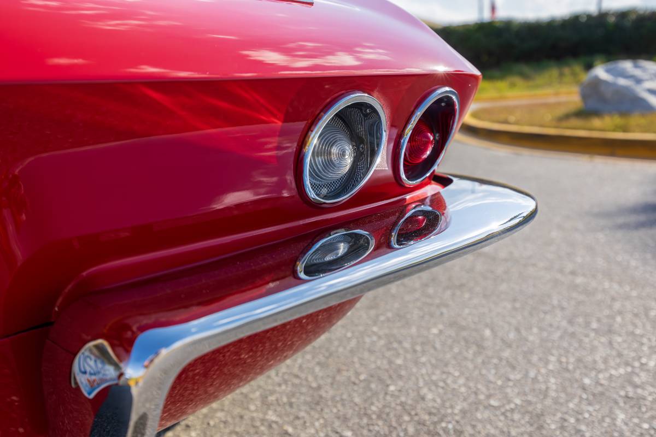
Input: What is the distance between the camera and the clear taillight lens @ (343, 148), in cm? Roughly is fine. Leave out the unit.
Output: 111
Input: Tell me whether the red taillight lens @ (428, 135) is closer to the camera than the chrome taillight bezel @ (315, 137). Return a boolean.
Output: False
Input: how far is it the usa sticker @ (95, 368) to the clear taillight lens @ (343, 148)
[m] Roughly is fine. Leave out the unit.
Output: 0.40
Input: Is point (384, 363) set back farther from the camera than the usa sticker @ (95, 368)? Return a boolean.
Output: True
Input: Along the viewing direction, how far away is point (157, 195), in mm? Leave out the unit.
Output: 967
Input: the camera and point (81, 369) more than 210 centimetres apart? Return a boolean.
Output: False
